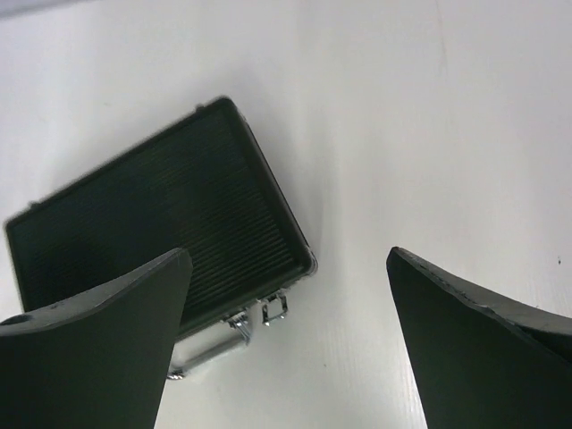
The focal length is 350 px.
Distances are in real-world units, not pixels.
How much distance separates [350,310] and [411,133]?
20.1 cm

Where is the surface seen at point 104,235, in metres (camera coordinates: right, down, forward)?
(-0.194, 0.020, 0.362)

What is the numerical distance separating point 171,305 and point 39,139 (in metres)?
0.484

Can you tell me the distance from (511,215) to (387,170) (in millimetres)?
130

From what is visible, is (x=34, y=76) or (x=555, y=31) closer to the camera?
(x=555, y=31)

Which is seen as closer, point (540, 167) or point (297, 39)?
point (540, 167)

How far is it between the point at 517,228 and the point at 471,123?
118 millimetres

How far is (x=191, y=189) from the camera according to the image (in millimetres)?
352

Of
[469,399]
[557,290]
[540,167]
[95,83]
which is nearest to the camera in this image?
[469,399]

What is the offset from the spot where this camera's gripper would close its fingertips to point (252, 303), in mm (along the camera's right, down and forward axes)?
(-35, 67, 187)

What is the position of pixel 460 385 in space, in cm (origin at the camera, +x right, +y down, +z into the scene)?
(4.3, 4.3, 8.8)

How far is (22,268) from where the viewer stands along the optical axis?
37.4 cm

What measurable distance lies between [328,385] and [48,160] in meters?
0.458

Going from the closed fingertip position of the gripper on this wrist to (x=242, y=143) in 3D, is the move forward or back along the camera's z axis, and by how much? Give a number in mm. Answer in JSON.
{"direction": "forward", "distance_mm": 201}

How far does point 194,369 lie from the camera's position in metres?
0.371

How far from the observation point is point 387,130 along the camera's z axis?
1.268 ft

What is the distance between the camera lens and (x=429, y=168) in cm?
37.0

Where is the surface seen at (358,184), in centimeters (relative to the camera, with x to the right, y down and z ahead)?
(7.5, -3.5, 38.2)

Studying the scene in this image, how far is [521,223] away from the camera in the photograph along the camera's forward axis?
1.126 ft

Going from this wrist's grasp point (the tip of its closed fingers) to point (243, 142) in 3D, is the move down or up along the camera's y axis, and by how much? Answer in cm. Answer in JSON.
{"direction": "up", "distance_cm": 9.1}

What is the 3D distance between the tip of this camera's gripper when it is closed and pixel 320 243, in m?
0.231

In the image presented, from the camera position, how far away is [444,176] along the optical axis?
0.366 metres

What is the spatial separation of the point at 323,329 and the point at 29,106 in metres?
0.507

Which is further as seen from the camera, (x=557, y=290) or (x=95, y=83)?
(x=95, y=83)

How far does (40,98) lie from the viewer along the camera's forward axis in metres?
0.493

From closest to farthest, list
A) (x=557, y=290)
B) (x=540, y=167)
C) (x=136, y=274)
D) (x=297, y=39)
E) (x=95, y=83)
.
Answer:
(x=136, y=274) → (x=557, y=290) → (x=540, y=167) → (x=297, y=39) → (x=95, y=83)

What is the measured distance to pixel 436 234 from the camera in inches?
14.04
